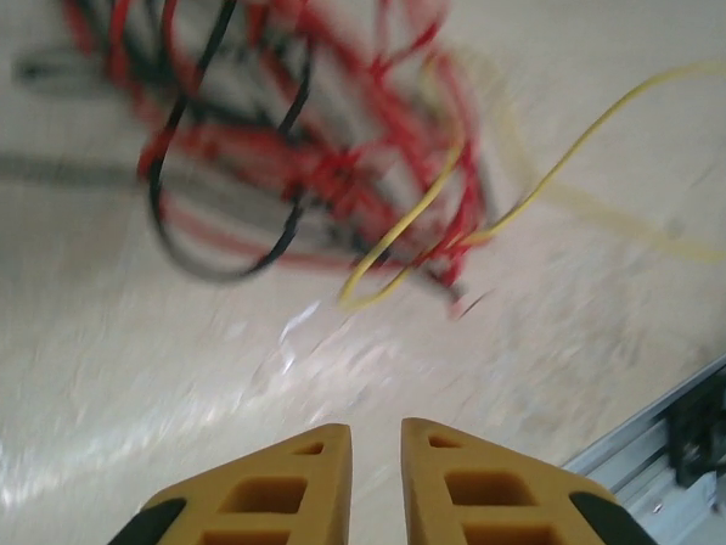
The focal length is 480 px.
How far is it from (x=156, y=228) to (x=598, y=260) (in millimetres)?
255

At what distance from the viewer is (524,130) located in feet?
0.82

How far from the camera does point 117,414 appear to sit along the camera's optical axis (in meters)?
0.16

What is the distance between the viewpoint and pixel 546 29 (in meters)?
0.25

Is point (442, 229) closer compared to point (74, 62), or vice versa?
point (74, 62)

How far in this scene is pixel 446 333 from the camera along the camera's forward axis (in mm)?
234

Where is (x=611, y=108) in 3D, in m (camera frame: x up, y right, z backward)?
(0.101, 0.153, -0.288)

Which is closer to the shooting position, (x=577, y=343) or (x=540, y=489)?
(x=540, y=489)

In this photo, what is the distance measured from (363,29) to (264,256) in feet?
0.34

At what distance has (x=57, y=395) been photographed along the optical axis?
151 millimetres

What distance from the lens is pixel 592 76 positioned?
27.5 cm

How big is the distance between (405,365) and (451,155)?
0.334 ft

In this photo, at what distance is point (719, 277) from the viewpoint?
15.12 inches

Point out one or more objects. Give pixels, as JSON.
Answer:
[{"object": "yellow strand", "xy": [577, 147]}]

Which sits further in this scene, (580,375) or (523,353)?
(580,375)

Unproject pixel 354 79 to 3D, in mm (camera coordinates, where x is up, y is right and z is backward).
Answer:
(80, -3, -194)

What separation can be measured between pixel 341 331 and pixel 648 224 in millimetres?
244

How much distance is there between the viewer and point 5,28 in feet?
0.44
